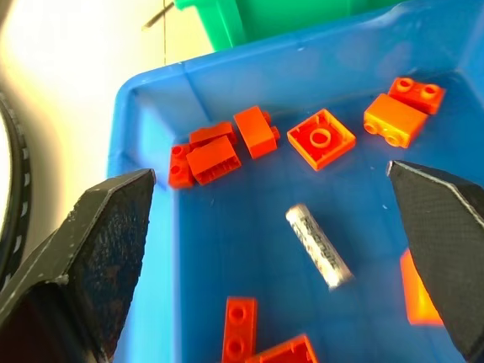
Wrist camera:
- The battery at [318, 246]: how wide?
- That'd be about 1.4 cm.
